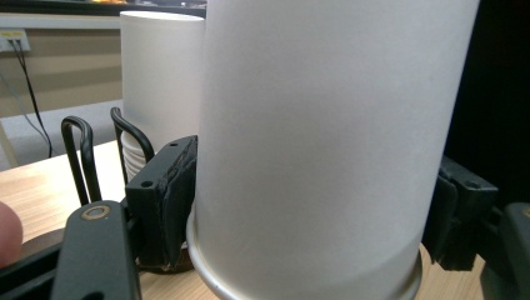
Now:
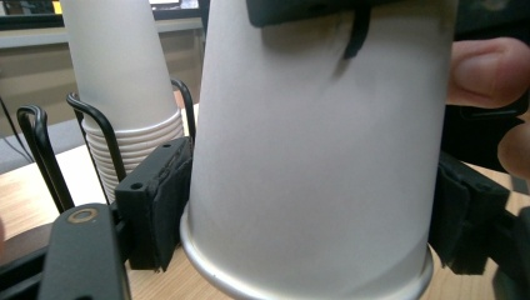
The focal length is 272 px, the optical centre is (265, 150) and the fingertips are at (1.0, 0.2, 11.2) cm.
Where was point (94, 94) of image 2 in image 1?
[139, 114]
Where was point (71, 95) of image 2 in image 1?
[115, 110]
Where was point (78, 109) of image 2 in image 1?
[119, 126]
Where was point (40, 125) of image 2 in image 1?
[87, 143]
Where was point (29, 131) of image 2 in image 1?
[71, 143]
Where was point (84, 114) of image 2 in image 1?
[125, 131]
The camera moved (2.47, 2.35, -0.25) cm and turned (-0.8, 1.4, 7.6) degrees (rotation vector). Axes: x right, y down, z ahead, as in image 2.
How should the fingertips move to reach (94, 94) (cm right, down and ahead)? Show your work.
Same point in image 1: (139, 114)
Lens distortion: small
Without the rotation = (139, 114) rotated by (0.8, -1.4, -7.6) degrees = (127, 127)
Disparity in x = 127 - 94 = 33 px
Pixels from centre = 127 - 265 = -138 px
Depth = (focal length * move right - pixels from centre * move ahead) / disparity = (272 * 2.47 - (-138) * (-0.25)) / 33 = (671.84 - 34.5) / 33 = 637.34 / 33 = 19.3 cm
Right of the camera = (x - centre x) * depth / focal length = (94 - 265) * 19.3 / 272 = -12.1 cm
Down from the camera = (y - centre y) * depth / focal length = (94 - 150) * 19.3 / 272 = -4.0 cm
From the fingertips = (right, down, depth) - fingertips = (-12.1, -4.0, 19.3) - (1.0, 0.2, 11.2) = (-13.1, -4.2, 8.1) cm
Is that point where the fingertips would close? no
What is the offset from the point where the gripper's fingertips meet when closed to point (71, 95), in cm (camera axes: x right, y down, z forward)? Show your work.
Same point in image 1: (115, 110)
Lens distortion: small
Without the rotation = (115, 110) rotated by (0.8, -1.4, -7.6) degrees = (102, 127)
Disparity in y = 127 - 95 = 32 px
Pixels from centre = 127 - 150 = -23 px
Depth = (focal length * move down - pixels from centre * move ahead) / disparity = (272 * 2.35 - (-23) * (-0.25)) / 32 = (639.2 - 5.75) / 32 = 633.45 / 32 = 19.8 cm
Right of the camera = (x - centre x) * depth / focal length = (71 - 265) * 19.8 / 272 = -14.1 cm
Down from the camera = (y - centre y) * depth / focal length = (95 - 150) * 19.8 / 272 = -4.0 cm
From the fingertips = (right, down, depth) - fingertips = (-14.1, -4.0, 19.8) - (1.0, 0.2, 11.2) = (-15.1, -4.2, 8.6) cm
Is that point where the fingertips would close? no
